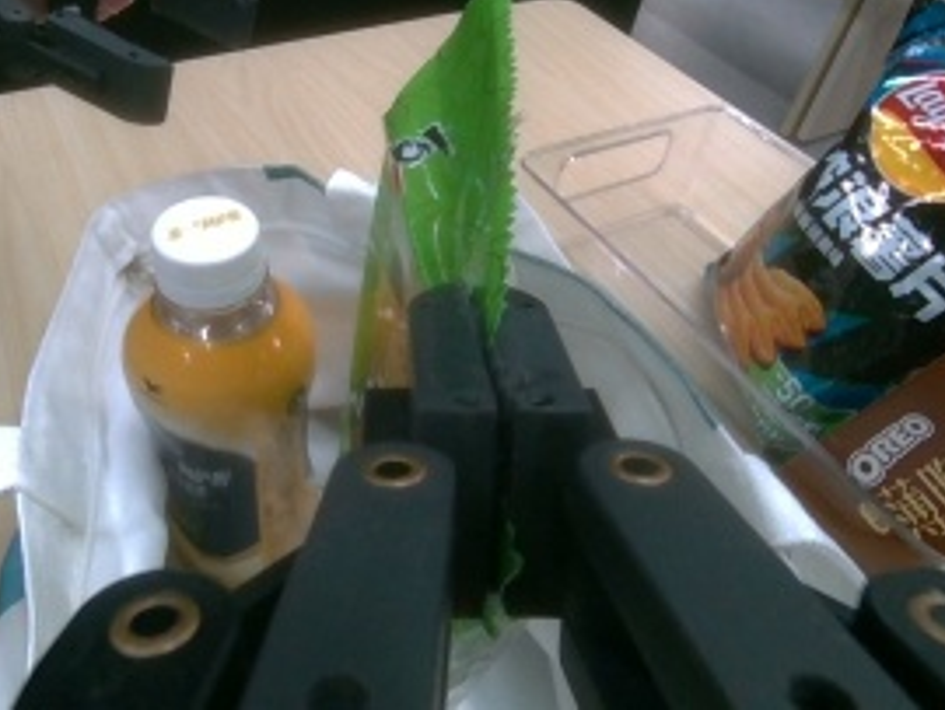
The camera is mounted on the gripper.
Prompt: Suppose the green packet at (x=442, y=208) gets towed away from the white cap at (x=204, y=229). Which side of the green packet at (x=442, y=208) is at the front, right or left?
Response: right

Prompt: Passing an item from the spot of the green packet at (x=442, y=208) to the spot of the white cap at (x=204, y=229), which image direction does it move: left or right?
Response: left

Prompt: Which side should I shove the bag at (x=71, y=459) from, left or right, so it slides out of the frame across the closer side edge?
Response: right

